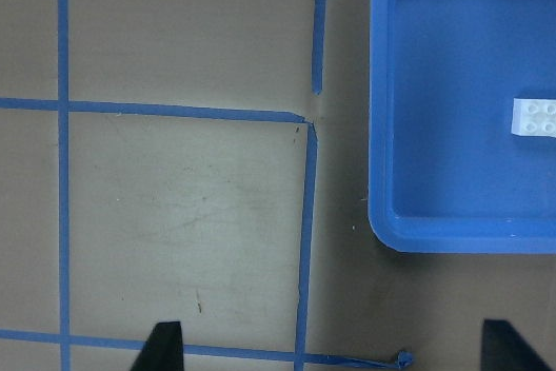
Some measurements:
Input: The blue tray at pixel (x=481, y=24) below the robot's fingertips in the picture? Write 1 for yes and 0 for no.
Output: 0
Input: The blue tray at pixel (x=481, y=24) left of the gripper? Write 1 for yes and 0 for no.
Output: 0
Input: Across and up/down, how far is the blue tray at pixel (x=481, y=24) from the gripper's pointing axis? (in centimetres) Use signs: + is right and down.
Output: [15.5, -14.1]
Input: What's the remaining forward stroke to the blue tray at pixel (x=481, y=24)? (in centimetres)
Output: 29.4
